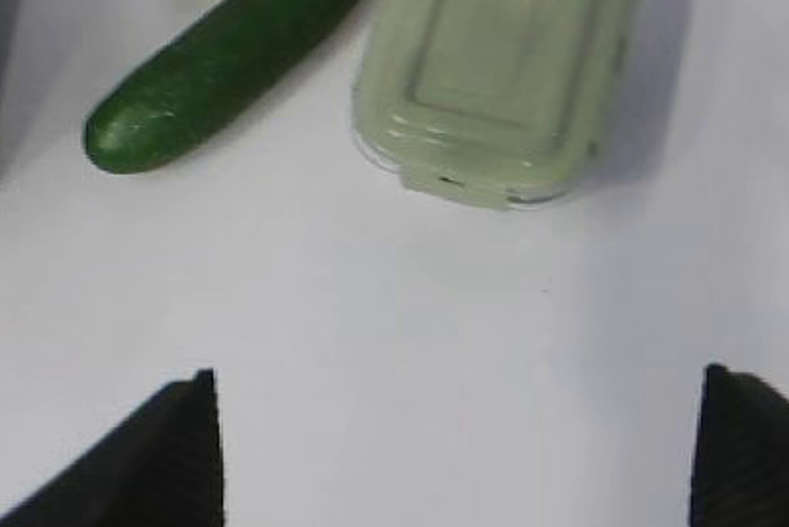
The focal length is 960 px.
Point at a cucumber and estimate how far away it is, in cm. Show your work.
Location: (233, 53)
Edges: (205, 14), (266, 91)
Apparent span = √((266 − 205)² + (91 − 14)²) = 98 px
Actual span ≈ 4.3 cm
Distance = focal length × actual span / apparent span = 960 × 4.3 / 98 = 42.1 cm
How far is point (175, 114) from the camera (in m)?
0.432
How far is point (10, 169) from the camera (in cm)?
46.5
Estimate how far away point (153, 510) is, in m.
0.097
